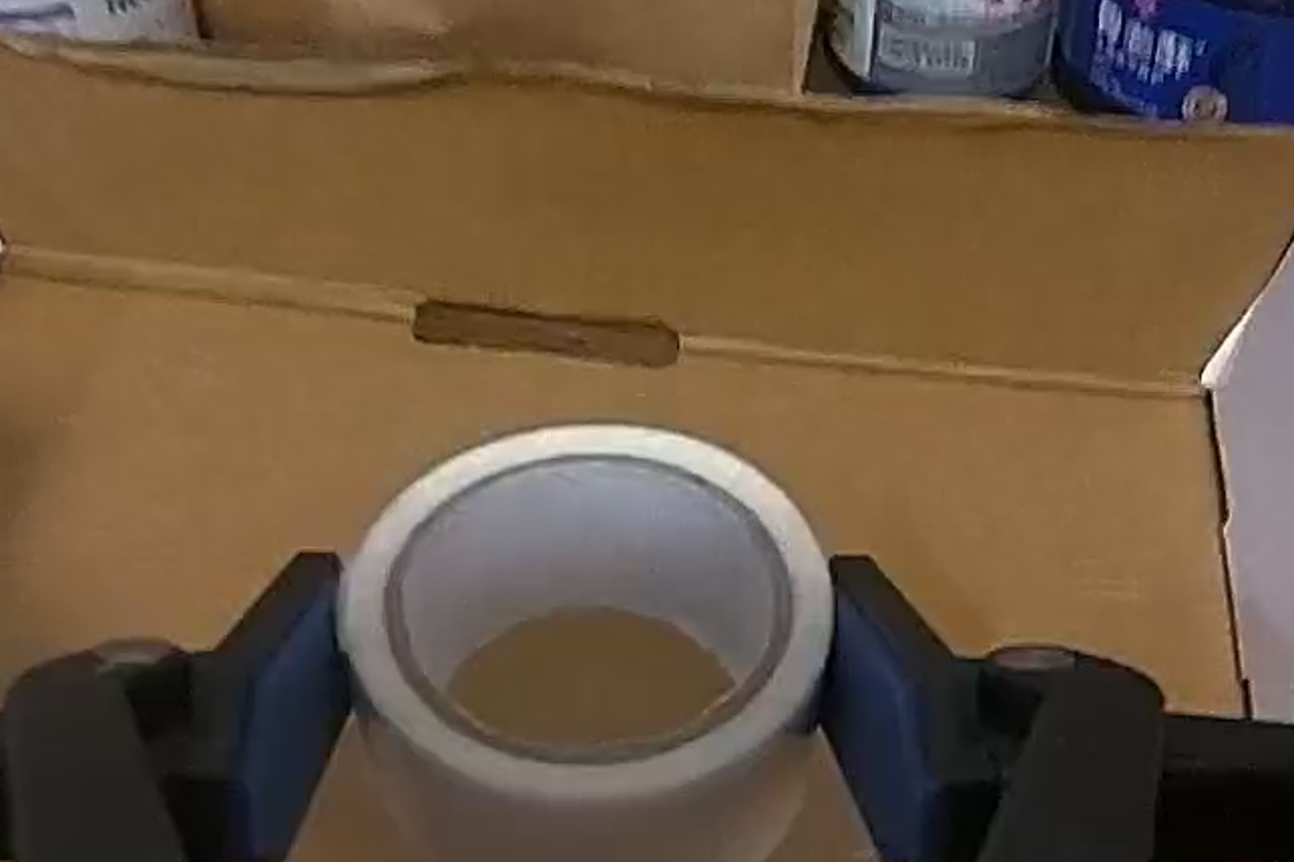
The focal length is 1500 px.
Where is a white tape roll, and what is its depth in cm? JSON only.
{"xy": [541, 523], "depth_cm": 14.4}
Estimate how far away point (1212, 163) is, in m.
0.266
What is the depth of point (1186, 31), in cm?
34.6
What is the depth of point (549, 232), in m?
0.308
